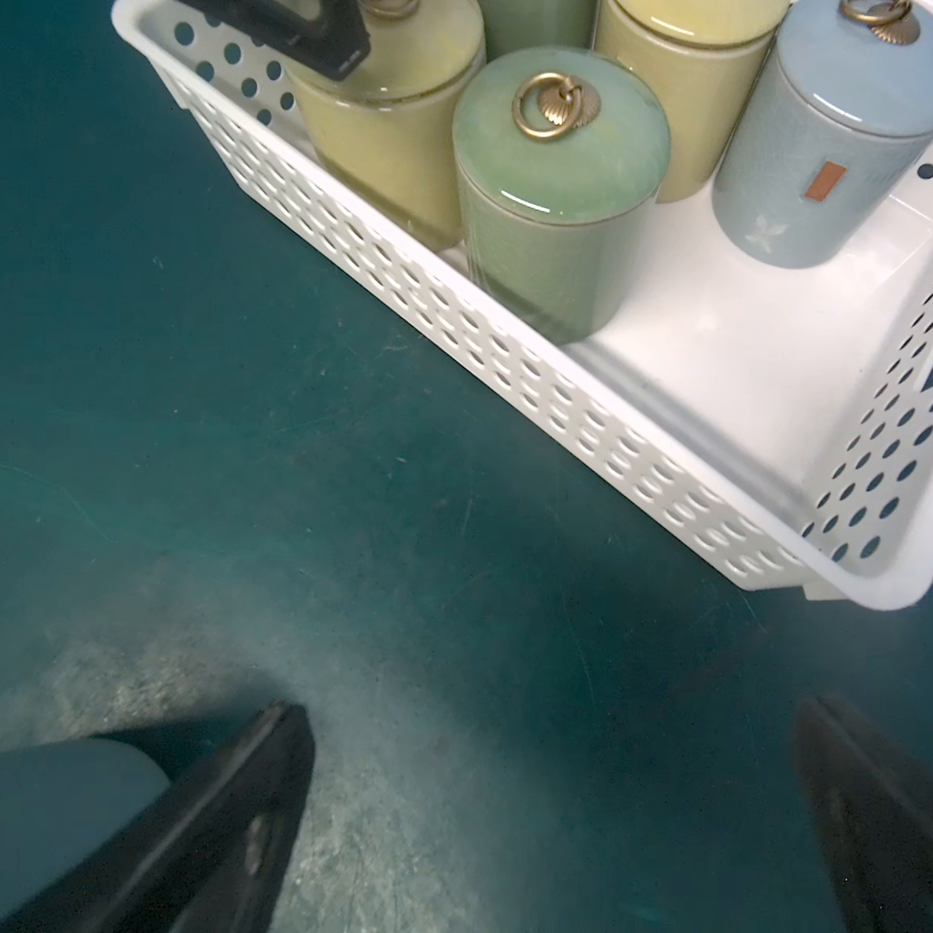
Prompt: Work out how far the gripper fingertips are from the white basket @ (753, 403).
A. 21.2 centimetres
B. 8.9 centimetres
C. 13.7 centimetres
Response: A

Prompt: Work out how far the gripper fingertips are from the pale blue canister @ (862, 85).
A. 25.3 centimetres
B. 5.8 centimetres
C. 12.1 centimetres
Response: A

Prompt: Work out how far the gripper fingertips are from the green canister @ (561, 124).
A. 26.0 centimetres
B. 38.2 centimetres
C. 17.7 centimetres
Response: C

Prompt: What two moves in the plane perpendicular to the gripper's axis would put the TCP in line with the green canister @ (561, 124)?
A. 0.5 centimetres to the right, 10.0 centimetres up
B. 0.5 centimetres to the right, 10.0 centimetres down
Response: A

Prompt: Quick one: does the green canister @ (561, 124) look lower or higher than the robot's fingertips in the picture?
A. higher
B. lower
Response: A

